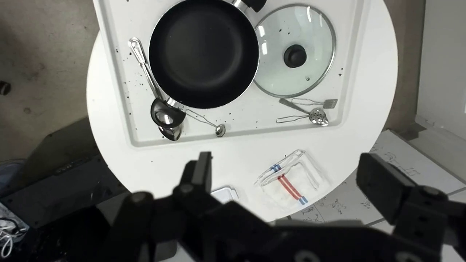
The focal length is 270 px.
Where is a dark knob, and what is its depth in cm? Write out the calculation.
Location: (295, 56)
Endpoints: (291, 46), (298, 66)
Apparent size = √((298 - 291)² + (66 - 46)²) = 21 px
Actual size ≈ 5.7 cm
Distance from the camera = focal length · actual size / apparent size = 270 · 5.7 / 21 = 73.3 cm
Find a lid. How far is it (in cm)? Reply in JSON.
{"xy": [295, 32], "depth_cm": 69.2}
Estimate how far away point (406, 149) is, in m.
1.617
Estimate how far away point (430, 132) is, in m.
1.720
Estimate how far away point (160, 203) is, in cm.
11.1
